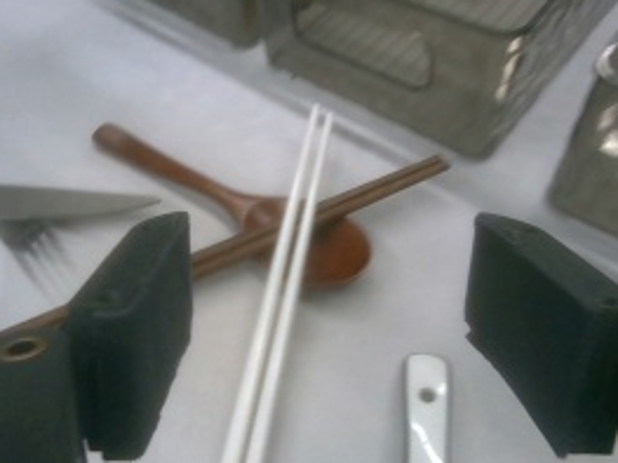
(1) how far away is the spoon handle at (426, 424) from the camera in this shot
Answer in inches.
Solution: 7.3 inches
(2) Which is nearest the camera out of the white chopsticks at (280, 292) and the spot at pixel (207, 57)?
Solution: the white chopsticks at (280, 292)
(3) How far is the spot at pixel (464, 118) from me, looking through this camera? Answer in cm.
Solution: 24.3 centimetres
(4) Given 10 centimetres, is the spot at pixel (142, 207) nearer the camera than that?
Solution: no
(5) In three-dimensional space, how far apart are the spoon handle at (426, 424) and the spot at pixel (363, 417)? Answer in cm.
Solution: 2.6 centimetres
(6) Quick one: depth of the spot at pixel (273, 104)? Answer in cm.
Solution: 29.9 centimetres
